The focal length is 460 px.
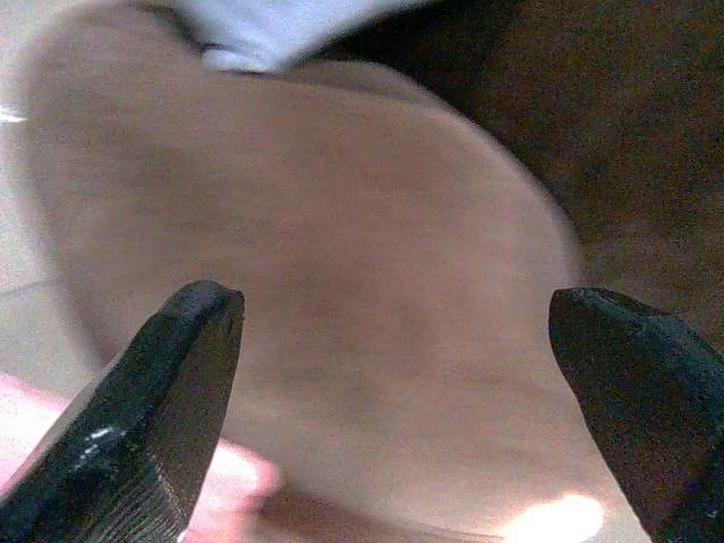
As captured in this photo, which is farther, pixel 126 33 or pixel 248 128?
pixel 126 33

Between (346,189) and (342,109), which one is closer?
(346,189)

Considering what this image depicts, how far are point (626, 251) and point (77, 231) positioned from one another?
1.431 ft

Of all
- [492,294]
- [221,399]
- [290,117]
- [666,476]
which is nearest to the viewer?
[666,476]

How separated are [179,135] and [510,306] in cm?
30.3

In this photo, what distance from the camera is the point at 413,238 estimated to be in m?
0.375

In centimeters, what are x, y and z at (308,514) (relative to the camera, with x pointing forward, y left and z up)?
(29.5, 3.5, -15.8)

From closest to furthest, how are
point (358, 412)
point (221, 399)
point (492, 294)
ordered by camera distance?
1. point (221, 399)
2. point (358, 412)
3. point (492, 294)

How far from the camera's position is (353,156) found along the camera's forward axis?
0.419 m

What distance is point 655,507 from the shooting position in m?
0.071

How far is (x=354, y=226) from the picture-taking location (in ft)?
1.180

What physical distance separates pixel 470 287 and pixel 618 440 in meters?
0.288

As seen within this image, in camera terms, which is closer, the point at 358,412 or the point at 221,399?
the point at 221,399

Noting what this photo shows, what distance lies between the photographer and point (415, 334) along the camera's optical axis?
1.049 ft

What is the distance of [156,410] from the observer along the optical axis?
5.9 centimetres

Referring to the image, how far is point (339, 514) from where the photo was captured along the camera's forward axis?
290mm

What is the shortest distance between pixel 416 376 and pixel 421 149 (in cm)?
26.1

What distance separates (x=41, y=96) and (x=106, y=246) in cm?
18.4

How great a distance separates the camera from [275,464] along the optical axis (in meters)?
0.278

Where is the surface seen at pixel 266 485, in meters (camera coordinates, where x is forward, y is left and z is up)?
(0.283, 0.060, -0.134)

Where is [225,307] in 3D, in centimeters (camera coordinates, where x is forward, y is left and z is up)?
(8.7, 2.6, -0.7)

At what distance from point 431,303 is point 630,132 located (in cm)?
29.4

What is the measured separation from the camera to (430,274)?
356 mm
